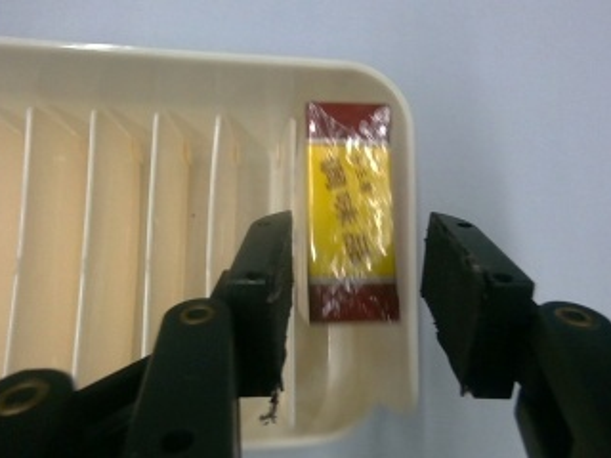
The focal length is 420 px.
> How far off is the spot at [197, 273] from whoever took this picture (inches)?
8.5 inches
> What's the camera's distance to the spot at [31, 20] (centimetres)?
23.0 centimetres
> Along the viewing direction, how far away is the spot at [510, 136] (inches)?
10.1 inches
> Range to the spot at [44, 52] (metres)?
0.136 metres
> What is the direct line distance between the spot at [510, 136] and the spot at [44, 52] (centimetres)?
24.6 centimetres
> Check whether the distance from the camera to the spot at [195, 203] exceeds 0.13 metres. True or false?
true
